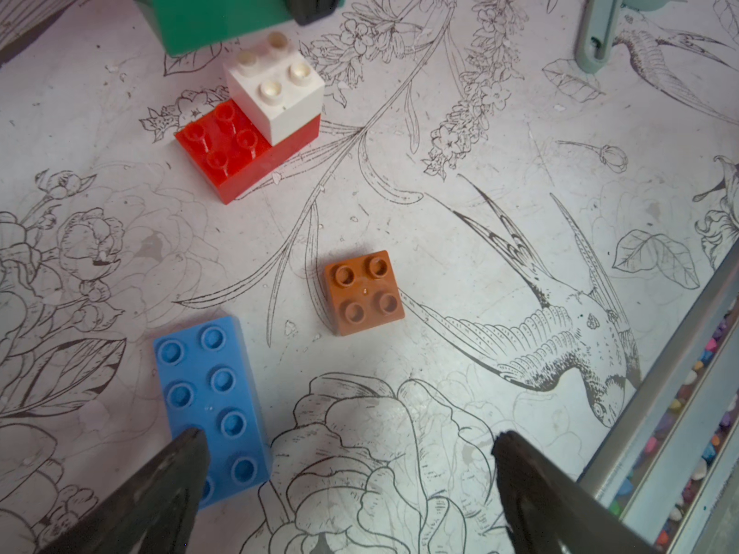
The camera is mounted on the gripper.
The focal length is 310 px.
Question: which one is more distant pixel 472,525 or the long blue brick at pixel 208,398
Answer: Pixel 472,525

Question: I need to know if the long red brick at pixel 231,149 is closer than 3 inches to the camera. Answer yes or no.
Answer: No

Question: Which one's further back, the brown brick at pixel 364,292 or the metal rail at pixel 688,358?
Answer: The metal rail

Question: Camera-to-pale teal dustpan handle at pixel 596,39 range? Roughly is fine. Don't use digits.
Answer: Nine inches

Question: Can you tell if pixel 612,307 is more than 4 inches away from the camera? Answer yes or no.
Answer: Yes

